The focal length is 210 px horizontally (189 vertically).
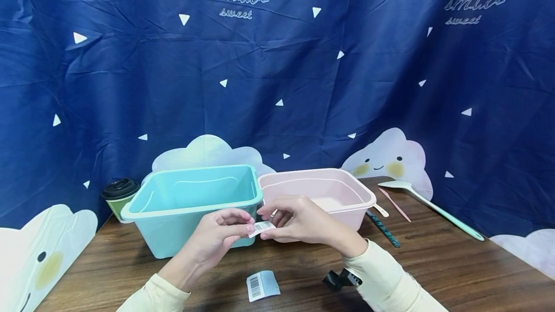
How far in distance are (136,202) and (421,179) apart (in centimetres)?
85.1

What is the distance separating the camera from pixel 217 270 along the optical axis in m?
0.447

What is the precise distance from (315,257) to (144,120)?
60.4 centimetres

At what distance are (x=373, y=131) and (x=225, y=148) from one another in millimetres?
489

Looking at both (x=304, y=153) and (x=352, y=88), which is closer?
(x=352, y=88)

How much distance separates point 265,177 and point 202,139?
23.0cm

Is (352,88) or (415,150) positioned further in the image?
(415,150)

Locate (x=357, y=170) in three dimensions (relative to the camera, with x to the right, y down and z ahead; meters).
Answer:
(0.334, 0.065, 0.810)

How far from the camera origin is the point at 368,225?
58.1cm

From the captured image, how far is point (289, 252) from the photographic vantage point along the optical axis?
49.7cm

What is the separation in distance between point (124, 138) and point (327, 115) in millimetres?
609

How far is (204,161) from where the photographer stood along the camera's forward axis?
0.646 m

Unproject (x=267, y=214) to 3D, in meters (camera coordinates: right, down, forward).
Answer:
(-0.009, 0.123, 0.388)

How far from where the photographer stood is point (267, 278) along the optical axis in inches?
17.06

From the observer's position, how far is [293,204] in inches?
13.24

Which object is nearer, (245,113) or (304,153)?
(245,113)

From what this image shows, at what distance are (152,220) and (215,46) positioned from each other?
473mm

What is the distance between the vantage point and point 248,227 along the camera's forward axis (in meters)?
0.347

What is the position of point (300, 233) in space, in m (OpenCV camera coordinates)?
(0.044, 0.135, 0.322)

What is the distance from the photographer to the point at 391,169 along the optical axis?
82.3cm

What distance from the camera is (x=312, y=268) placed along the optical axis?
1.492 feet
